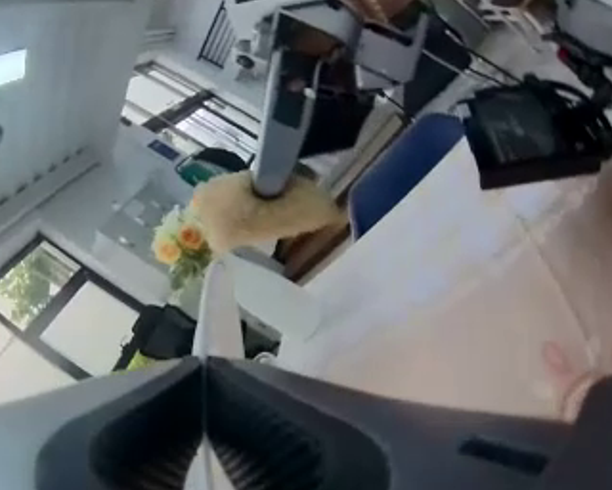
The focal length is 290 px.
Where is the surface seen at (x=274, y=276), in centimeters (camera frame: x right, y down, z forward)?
(-5.8, 6.1, 55.6)

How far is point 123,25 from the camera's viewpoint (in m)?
1.91

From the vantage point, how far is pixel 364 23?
0.19 metres

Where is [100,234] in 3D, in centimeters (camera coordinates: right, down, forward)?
(-164.5, -5.9, 193.7)

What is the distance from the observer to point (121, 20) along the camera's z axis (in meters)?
1.86

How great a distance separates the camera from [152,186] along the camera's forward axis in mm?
2643

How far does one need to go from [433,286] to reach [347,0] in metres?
0.33

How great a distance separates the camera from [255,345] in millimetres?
2474

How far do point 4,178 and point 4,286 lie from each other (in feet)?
3.31

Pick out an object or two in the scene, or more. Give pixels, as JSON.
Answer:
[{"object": "plate", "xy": [215, 301]}]

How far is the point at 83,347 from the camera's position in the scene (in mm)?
1920

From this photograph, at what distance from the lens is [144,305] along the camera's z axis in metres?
2.46

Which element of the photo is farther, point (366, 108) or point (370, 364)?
point (370, 364)

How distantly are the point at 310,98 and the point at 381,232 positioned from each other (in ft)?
1.27

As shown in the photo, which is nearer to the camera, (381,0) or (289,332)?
(381,0)

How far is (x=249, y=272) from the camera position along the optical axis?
1.736ft

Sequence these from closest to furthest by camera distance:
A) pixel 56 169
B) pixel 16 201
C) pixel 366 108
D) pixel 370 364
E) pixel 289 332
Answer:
pixel 366 108 < pixel 370 364 < pixel 289 332 < pixel 16 201 < pixel 56 169

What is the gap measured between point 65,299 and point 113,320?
19.69 inches
